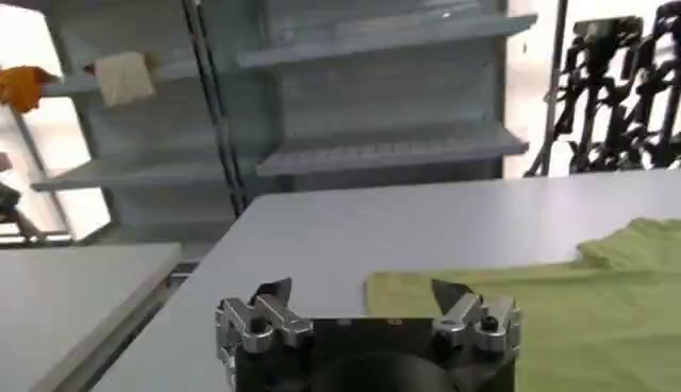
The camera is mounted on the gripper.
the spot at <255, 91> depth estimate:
129 cm
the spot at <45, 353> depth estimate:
40 cm
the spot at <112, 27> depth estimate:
148 cm
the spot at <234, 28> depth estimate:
115 cm
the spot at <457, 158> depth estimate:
113 cm
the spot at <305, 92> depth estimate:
146 cm
